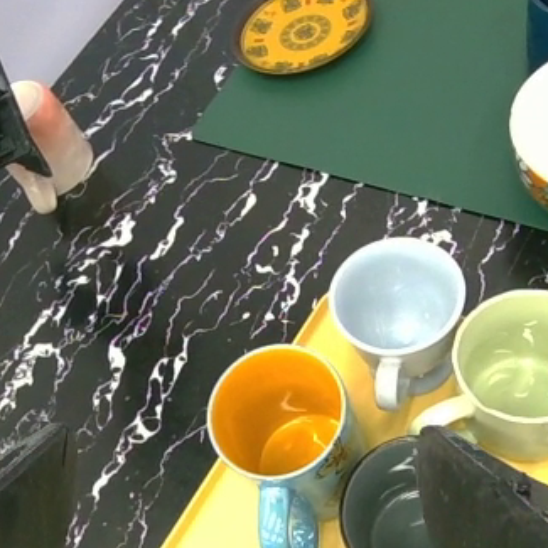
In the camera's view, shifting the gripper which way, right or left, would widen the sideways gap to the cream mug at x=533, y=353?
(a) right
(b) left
b
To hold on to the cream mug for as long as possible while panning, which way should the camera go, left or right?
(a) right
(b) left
a
